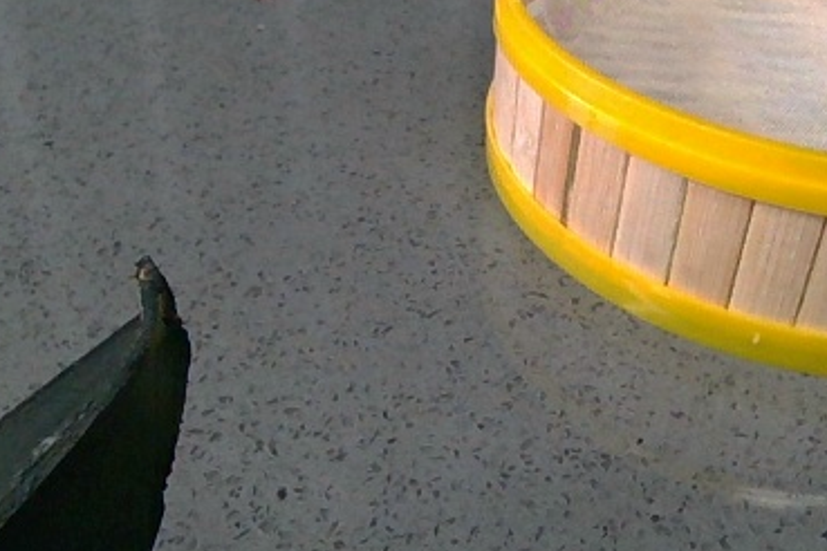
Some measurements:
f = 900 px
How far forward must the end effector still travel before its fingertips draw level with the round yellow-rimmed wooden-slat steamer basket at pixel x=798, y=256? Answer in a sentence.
Along where the gripper points, the separation between its tips and the round yellow-rimmed wooden-slat steamer basket is 0.105 m.
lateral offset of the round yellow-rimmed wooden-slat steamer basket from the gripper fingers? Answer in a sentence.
In the left-right direction, the round yellow-rimmed wooden-slat steamer basket is displaced from the claw by 0.074 m to the right.
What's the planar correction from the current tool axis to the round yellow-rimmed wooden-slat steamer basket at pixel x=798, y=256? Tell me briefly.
It's 0.074 m to the right and 0.068 m down.
